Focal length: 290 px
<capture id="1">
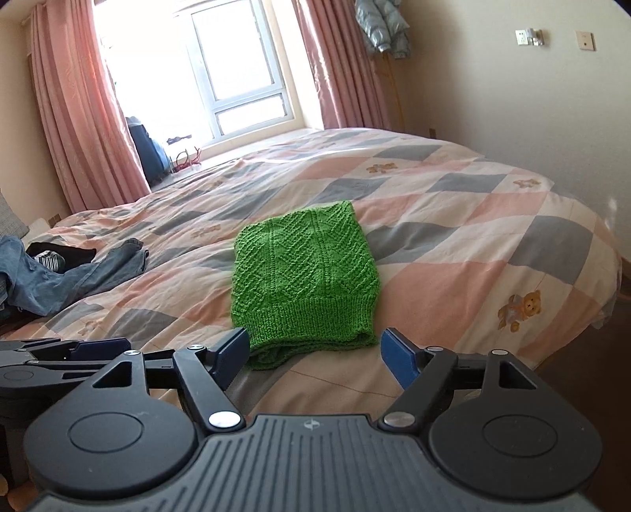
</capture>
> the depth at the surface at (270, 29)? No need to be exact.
approximately 7 feet
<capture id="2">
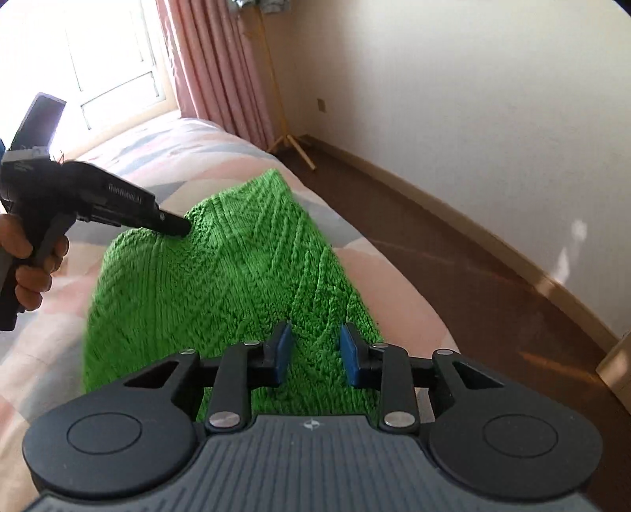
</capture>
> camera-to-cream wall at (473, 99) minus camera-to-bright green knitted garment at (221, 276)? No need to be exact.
approximately 2 feet
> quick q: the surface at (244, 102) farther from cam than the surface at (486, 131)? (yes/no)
yes
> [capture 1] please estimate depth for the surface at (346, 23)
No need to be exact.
approximately 5 feet
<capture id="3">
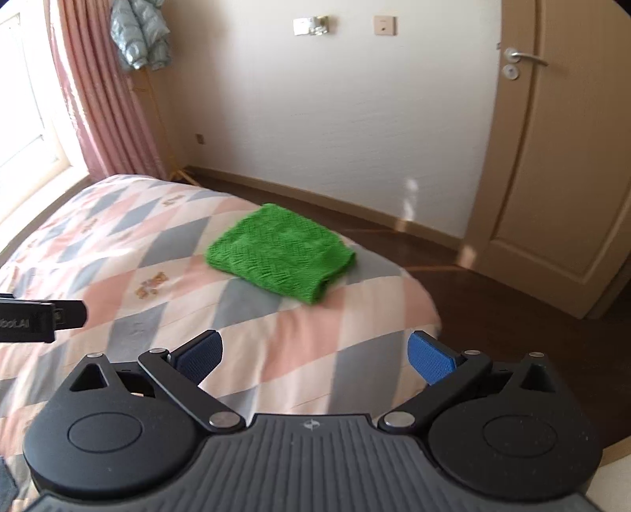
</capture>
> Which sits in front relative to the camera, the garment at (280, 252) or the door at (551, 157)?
the garment
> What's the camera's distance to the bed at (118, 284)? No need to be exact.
approximately 2 feet
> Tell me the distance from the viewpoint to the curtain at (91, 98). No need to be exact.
approximately 4 feet
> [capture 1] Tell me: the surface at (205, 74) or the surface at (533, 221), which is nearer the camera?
the surface at (533, 221)
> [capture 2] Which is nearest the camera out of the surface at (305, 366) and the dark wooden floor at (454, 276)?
the surface at (305, 366)
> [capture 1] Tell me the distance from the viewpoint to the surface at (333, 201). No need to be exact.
approximately 2 feet
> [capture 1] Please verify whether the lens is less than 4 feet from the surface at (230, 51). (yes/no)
no
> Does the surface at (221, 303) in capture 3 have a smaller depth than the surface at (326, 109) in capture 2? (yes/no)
yes
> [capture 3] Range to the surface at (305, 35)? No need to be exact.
approximately 4 feet
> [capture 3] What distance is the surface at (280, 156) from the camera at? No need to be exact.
approximately 6 feet
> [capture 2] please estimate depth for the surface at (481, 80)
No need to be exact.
approximately 2 feet
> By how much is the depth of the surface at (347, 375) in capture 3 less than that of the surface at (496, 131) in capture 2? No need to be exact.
1 foot
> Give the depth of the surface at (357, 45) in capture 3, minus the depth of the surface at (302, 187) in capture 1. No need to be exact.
1 foot
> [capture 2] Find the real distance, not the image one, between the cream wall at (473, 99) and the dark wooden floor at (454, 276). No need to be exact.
approximately 2 feet
